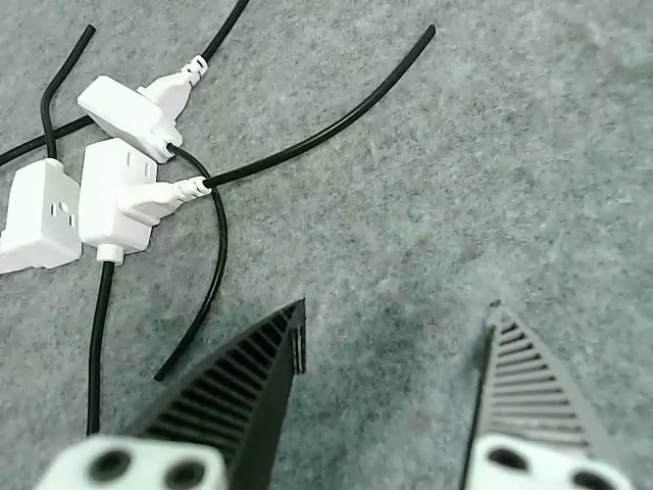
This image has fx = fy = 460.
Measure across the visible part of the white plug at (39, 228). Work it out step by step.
Actual span ≈ 5.3 cm
Edge pixels: (37, 162), (41, 267)
Span in the image = √((41 − 37)² + (267 − 162)²) = 105 px
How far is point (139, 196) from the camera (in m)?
0.200
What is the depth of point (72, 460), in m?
0.072
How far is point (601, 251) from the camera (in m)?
0.149
